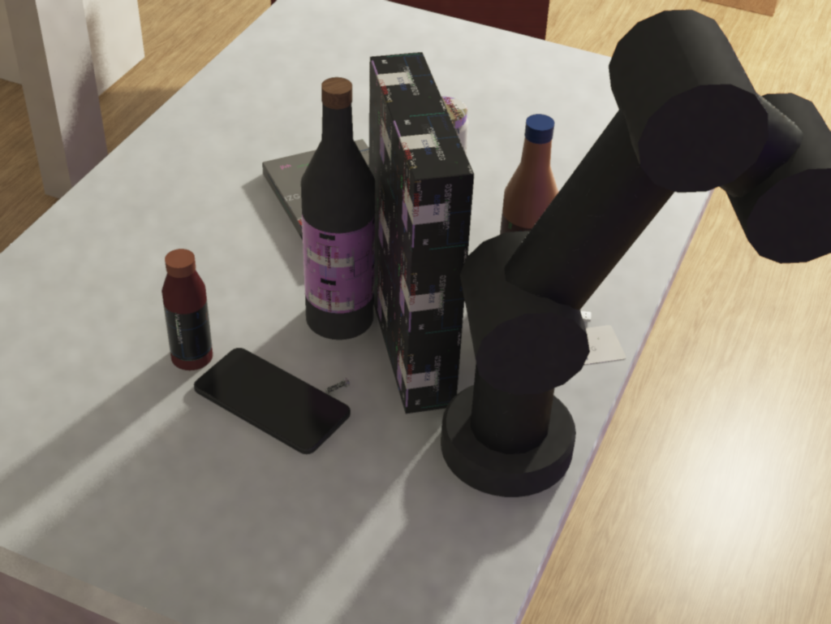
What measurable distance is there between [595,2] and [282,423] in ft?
8.424

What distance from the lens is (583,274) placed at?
105.7 centimetres

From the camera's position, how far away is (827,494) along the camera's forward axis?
88.35 inches

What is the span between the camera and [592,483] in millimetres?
2246

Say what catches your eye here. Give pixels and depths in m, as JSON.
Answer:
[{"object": "box", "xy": [418, 228], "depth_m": 1.125}, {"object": "phone", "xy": [273, 400], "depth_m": 1.288}]

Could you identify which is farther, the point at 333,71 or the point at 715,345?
the point at 715,345

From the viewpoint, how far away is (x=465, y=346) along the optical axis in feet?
4.486

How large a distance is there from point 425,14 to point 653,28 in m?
0.952

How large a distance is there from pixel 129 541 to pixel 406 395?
30.8 cm

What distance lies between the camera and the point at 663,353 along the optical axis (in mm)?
2499

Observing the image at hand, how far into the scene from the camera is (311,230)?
4.193 ft

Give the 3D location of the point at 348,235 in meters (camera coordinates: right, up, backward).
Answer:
(-0.068, 0.078, -1.271)

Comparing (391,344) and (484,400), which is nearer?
(484,400)

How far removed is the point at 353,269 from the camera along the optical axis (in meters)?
1.304

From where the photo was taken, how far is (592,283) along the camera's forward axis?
3.512 ft

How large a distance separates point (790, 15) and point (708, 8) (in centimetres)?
22.9

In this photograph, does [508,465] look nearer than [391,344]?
Yes

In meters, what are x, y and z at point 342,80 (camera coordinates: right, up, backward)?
(-0.071, 0.223, -1.200)
